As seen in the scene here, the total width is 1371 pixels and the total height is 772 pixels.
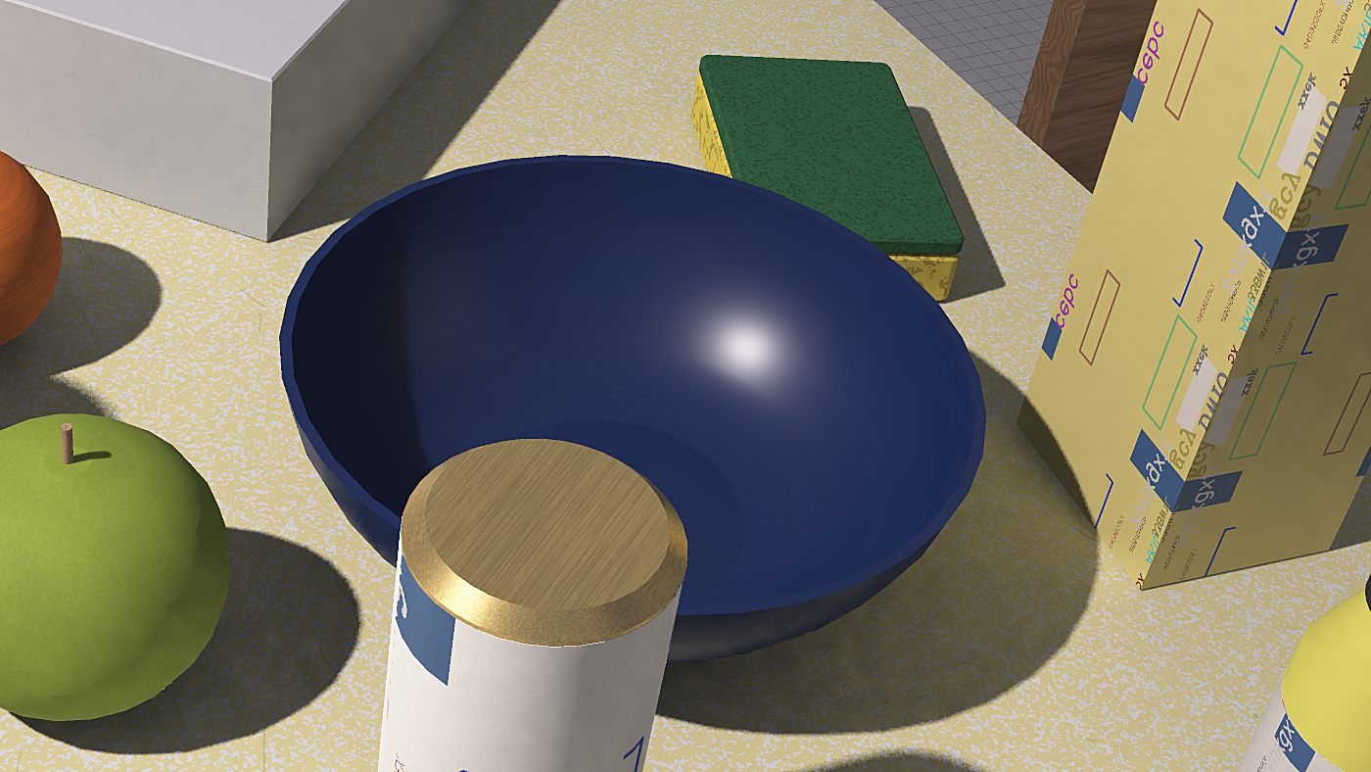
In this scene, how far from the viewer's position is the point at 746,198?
619 mm

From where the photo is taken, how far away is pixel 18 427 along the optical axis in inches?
19.32

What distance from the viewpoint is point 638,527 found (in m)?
0.392

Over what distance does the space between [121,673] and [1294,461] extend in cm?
31.6

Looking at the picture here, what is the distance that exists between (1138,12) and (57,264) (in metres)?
1.429

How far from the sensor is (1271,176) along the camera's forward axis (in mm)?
521

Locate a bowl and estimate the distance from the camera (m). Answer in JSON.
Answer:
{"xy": [649, 368], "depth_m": 0.624}

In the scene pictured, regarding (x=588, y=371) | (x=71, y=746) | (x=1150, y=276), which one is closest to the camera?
(x=71, y=746)

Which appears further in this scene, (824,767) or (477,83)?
(477,83)

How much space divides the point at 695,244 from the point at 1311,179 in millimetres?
188

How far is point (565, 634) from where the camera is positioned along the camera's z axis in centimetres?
37.2

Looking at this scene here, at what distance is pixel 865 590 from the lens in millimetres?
507

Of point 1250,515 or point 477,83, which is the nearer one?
point 1250,515

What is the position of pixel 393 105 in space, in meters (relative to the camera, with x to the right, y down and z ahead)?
(-0.100, -0.096, 0.728)

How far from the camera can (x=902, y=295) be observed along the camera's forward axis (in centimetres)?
59.6

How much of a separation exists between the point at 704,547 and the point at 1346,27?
0.699 ft

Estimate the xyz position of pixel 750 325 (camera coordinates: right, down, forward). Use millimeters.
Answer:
(19, -18, 624)

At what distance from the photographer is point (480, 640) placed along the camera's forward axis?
0.374 metres
